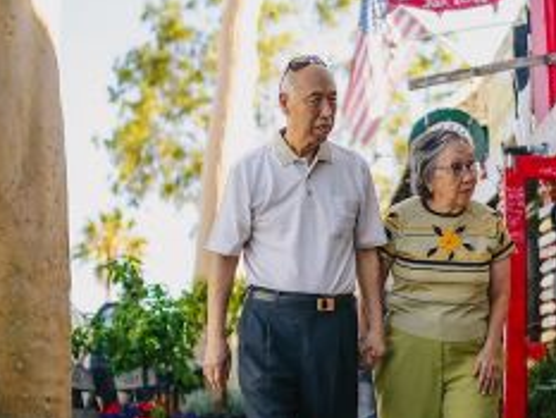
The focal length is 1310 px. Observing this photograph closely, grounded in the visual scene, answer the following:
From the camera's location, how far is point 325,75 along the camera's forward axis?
5.38 meters

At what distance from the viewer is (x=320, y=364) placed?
5227mm

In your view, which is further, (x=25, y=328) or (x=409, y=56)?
(x=409, y=56)

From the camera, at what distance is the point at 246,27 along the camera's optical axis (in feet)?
57.4

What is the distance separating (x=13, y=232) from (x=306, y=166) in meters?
1.35

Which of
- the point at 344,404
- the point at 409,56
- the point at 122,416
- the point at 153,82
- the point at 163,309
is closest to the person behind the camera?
the point at 344,404

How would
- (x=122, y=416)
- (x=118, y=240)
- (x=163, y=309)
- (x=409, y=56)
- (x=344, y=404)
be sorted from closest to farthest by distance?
(x=344, y=404) < (x=122, y=416) < (x=163, y=309) < (x=409, y=56) < (x=118, y=240)

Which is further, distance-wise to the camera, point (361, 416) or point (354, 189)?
point (361, 416)

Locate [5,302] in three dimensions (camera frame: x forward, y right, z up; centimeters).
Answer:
(581, -117, -40)

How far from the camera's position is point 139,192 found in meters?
31.0

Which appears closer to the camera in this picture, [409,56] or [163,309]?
[163,309]

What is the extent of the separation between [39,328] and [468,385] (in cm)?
190

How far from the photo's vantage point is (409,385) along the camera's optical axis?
5.45 m

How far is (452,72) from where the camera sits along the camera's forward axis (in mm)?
11760

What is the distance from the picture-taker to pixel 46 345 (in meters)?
5.90

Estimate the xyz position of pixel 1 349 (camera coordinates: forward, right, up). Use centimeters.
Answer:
(581, -119, -61)

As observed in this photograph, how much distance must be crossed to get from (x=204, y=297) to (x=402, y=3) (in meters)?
3.99

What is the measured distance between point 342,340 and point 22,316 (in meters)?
1.47

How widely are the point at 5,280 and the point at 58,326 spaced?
12.8 inches

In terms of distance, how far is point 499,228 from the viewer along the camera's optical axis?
18.3ft

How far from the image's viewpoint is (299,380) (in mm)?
5263

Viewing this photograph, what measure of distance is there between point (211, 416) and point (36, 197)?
7.72 meters

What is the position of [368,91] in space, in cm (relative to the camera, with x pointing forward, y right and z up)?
(1522, 106, 136)
